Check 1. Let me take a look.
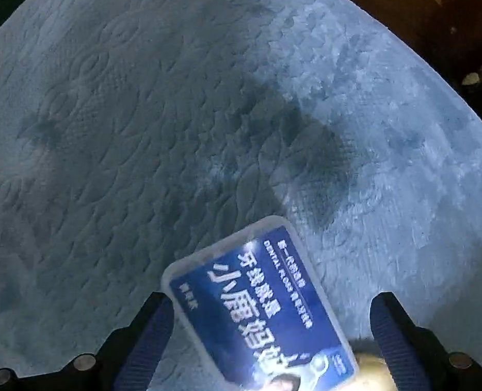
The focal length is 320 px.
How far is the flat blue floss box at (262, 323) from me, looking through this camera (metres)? 0.118 meters
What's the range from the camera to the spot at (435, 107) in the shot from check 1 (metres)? 0.175 meters
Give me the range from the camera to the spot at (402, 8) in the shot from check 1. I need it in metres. 0.869 meters
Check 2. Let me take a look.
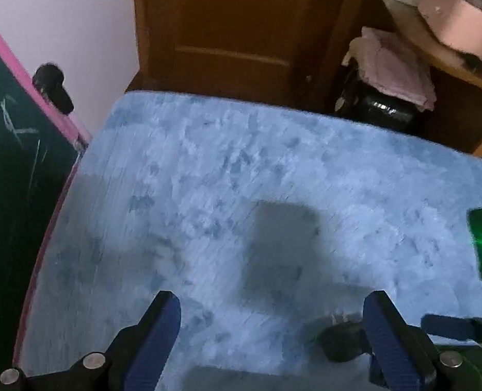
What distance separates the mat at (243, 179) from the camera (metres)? 0.378 meters
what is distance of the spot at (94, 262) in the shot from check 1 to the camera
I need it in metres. 0.144 meters
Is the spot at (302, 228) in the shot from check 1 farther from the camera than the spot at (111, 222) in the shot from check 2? no
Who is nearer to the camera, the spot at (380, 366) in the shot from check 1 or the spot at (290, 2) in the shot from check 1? the spot at (380, 366) in the shot from check 1
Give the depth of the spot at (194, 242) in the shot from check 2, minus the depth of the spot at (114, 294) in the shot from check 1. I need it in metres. 0.186 meters
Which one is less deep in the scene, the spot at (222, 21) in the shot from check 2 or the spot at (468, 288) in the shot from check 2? the spot at (468, 288) in the shot from check 2
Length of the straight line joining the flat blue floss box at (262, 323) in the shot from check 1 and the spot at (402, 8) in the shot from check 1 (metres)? 1.176 meters
